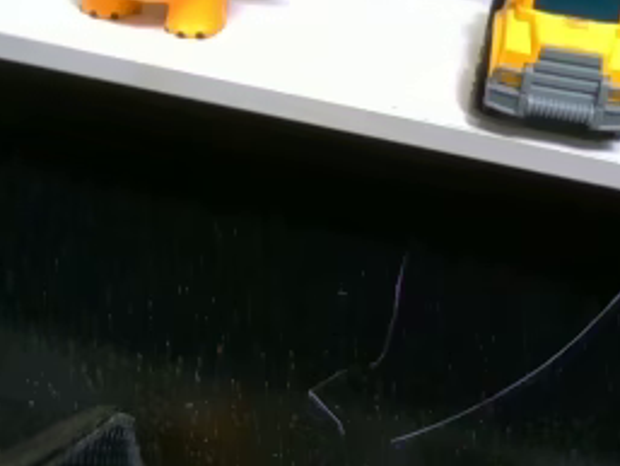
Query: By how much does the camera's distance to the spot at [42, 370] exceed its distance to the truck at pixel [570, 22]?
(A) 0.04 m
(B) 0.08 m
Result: A
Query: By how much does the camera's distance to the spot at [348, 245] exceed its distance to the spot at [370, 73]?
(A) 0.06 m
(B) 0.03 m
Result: A
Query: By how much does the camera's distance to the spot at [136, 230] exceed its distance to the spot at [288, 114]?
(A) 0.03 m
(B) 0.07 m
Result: B
